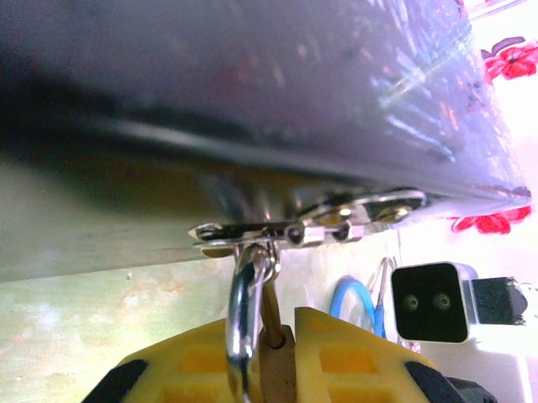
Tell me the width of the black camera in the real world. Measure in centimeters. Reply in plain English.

Close to 4.0 cm.

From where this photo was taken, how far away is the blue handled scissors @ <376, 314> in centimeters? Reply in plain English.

About 37.0 cm.

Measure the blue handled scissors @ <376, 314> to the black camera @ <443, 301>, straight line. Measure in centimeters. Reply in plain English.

21.0 cm or so.

